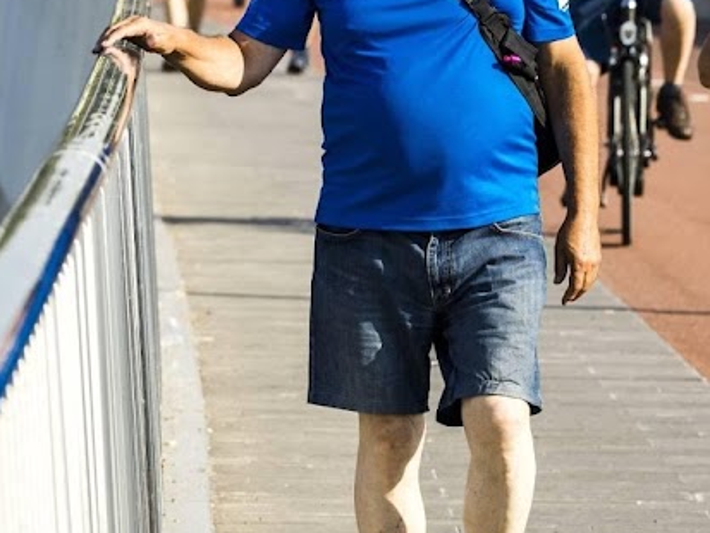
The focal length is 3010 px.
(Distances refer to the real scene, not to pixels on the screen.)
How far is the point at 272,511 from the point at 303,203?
6.41 meters

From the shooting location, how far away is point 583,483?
785cm

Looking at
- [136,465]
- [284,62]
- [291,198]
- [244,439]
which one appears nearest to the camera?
[136,465]

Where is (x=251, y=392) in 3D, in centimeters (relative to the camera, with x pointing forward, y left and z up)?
(916, 31, -38)

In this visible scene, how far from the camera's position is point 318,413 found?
8.81 metres

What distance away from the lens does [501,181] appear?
556 cm

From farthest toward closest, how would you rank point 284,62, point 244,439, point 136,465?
point 284,62
point 244,439
point 136,465

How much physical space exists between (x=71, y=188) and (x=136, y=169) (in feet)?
7.05

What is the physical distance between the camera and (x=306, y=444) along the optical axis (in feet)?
27.4

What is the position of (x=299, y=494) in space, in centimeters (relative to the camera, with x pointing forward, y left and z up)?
(770, 14, -58)

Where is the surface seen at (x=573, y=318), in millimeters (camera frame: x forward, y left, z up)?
(10725, -776, -186)

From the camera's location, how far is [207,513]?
23.8 ft

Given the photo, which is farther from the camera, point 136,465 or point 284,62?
point 284,62

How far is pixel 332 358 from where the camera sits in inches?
221

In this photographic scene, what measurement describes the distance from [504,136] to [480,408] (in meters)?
0.50

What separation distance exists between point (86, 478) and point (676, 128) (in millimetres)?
9950

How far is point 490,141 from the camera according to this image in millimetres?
5546

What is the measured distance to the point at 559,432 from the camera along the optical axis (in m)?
8.56

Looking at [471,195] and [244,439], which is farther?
[244,439]

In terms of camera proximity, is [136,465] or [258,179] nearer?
[136,465]

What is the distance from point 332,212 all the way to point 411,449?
0.47 meters

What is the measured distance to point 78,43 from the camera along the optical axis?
11.0 m

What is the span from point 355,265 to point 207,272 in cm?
612
